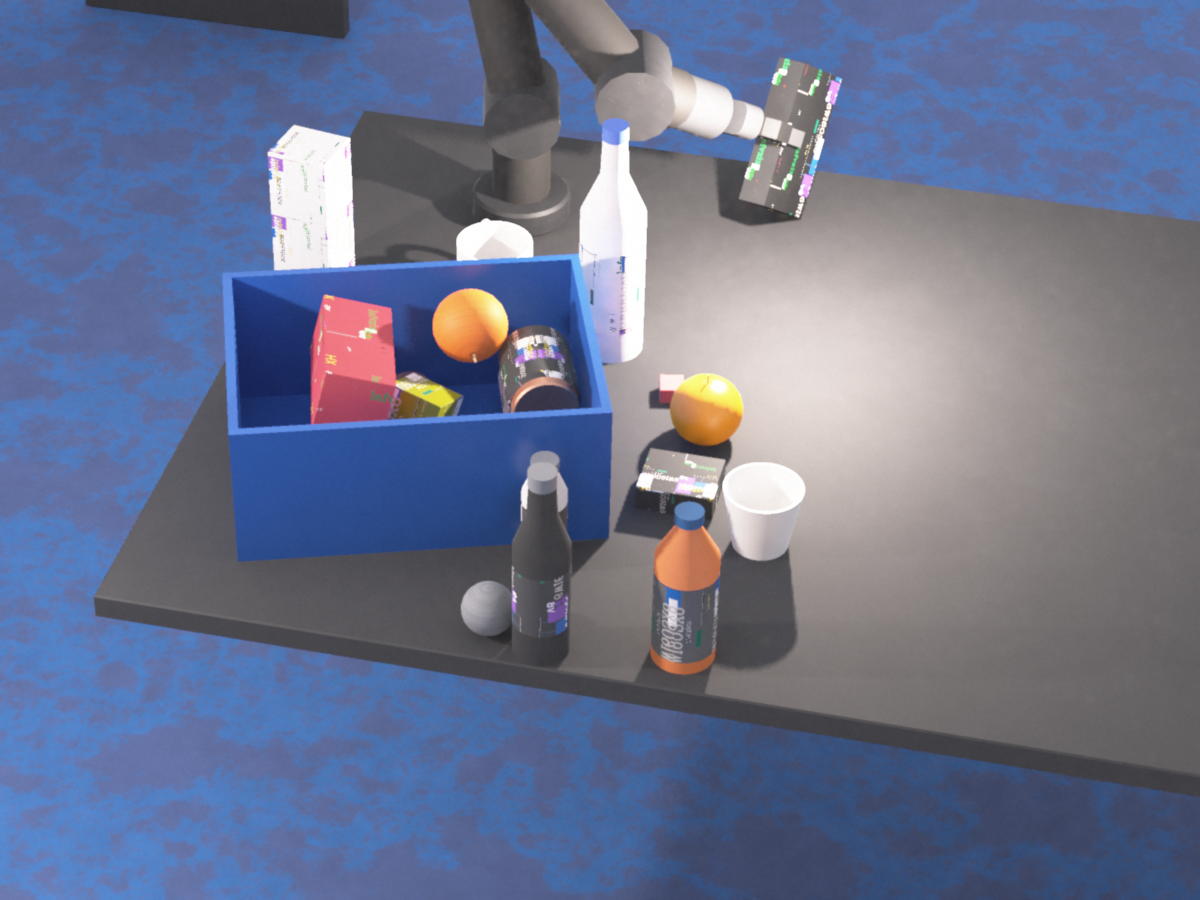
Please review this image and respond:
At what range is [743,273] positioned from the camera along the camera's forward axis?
357.5 centimetres

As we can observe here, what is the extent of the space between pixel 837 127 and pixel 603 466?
87.04 inches

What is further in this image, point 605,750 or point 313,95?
point 313,95

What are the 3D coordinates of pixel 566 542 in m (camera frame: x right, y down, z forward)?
(-0.034, 0.093, 2.923)

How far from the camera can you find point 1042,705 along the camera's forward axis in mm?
2964

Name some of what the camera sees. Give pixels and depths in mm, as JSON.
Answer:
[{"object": "box", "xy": [311, 200], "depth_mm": 3397}, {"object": "ball", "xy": [487, 608], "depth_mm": 2995}]

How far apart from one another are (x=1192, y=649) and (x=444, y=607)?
30.76 inches

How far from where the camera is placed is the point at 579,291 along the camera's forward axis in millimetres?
3236

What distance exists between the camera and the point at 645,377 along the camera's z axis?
3.399 metres

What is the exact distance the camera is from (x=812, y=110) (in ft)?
11.862

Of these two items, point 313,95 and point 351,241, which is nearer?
point 351,241

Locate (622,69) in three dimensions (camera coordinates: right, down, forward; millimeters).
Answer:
(26, -440, 3375)

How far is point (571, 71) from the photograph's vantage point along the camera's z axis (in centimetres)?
532.9

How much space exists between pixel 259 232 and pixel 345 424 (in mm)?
1907

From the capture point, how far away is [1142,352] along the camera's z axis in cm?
345.8

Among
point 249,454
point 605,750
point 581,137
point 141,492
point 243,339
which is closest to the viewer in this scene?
point 249,454

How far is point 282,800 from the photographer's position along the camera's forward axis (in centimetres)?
382.1

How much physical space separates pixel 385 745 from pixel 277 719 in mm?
156
